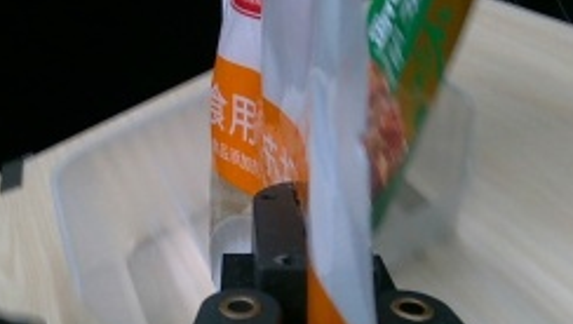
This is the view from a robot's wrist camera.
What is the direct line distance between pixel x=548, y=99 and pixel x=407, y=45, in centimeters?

Roughly 20.4cm in a straight line.

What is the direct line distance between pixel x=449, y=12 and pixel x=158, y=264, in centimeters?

Roughly 24.8cm in a straight line.

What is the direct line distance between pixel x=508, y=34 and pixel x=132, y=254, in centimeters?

Roughly 39.8cm in a straight line.

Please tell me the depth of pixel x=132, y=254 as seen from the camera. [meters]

Looks like 0.372m.

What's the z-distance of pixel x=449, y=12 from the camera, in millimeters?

The depth is 262mm.

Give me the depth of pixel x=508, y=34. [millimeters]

Somewhere near 506mm.

